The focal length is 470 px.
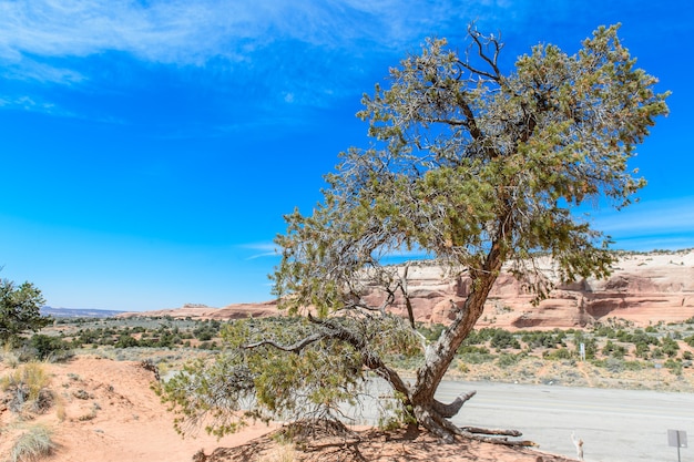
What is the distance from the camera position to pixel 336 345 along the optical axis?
7.15 meters

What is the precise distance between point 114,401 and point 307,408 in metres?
8.13

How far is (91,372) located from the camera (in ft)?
48.1

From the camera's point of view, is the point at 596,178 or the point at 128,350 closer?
the point at 596,178

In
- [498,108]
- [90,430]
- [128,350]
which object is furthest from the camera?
[128,350]

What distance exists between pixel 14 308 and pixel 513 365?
2532cm

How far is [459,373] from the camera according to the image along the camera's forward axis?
82.8 ft

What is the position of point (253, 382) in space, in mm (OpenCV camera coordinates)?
(-1427, 2314, 7199)

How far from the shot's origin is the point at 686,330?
4144 centimetres

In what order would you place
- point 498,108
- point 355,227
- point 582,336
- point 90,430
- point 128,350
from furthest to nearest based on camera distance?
point 582,336 > point 128,350 > point 90,430 > point 498,108 > point 355,227

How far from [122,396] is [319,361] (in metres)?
9.43

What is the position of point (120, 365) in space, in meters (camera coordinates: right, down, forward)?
(-7.76, 4.59, 16.17)

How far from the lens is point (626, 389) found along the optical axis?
20328 mm

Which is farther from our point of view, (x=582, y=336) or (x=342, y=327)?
(x=582, y=336)

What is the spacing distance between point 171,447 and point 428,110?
8572mm

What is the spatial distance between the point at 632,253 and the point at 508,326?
34835 millimetres

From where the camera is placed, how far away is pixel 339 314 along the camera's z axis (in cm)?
850

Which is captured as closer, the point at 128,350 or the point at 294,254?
the point at 294,254

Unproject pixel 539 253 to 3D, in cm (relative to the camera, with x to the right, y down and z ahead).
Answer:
(302, 35, 741)

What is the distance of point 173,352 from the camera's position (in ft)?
107

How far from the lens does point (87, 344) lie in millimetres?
40281

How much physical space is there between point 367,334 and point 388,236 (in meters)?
1.79

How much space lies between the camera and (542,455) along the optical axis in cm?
755
